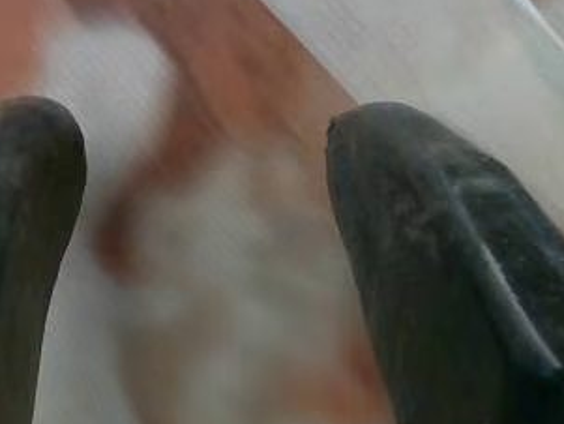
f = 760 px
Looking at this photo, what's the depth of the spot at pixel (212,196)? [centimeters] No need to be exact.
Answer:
12 cm.
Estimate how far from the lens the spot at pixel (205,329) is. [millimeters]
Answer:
126 mm.
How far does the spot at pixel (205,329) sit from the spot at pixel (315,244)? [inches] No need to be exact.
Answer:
1 in.
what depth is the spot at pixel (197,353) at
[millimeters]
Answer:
127 mm.
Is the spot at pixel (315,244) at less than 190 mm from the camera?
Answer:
Yes.
